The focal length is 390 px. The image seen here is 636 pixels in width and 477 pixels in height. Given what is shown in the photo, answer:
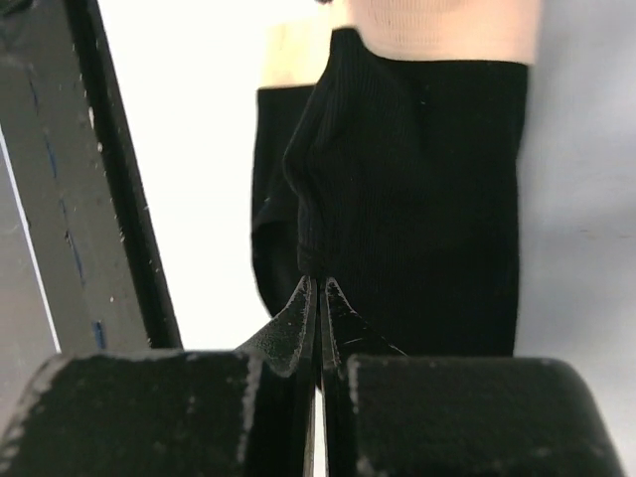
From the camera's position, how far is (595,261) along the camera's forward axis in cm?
19.1

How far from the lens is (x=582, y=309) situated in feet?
0.64

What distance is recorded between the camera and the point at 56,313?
36.8 cm

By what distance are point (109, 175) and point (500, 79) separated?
0.30 m

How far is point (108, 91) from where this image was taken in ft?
1.02

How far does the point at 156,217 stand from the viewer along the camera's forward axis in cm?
30.6

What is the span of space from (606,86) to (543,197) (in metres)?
0.06

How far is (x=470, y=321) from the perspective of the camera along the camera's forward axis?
0.20 metres

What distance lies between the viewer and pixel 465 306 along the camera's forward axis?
0.20 metres

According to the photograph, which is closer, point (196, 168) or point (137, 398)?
point (137, 398)

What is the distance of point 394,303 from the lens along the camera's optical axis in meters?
0.20

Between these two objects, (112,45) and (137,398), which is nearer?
(137,398)

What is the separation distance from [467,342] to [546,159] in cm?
10.1

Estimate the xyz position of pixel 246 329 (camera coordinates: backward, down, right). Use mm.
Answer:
(-284, 64, -55)

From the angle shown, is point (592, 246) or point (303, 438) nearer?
point (303, 438)

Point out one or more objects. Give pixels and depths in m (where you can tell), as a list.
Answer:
- cream band [437, 25]
- black fabric [417, 199]: 0.190 m

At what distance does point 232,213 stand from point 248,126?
61mm

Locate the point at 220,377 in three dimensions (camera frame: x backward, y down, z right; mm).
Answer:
(-33, 12, -9)
